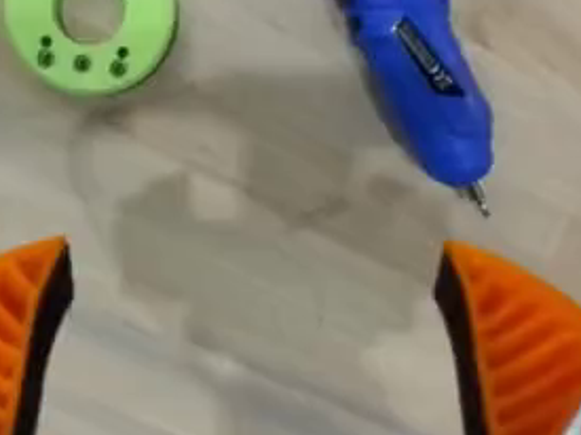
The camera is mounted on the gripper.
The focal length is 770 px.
Work out how far the surface at (34, 167) is from the surface at (508, 62). Use m.
0.28 m
how far between the surface at (501, 182) and the surface at (265, 224)
Use m.
0.15 m
Please report the distance between the lens and the surface at (110, 345). Use m.
0.46 m
Please tell me the depth of the surface at (508, 62) as seen from the camera. Use m.
0.47 m
depth from camera for the surface at (501, 182)
Use m.
0.48 m
What's the distance to the surface at (34, 167) from the camera position? Use m.
0.43 m
How far are the surface at (110, 345) and the surface at (453, 165) from each other? Use m.
0.23 m
Need depth of the surface at (265, 224) from the camera. Use m.
0.46 m
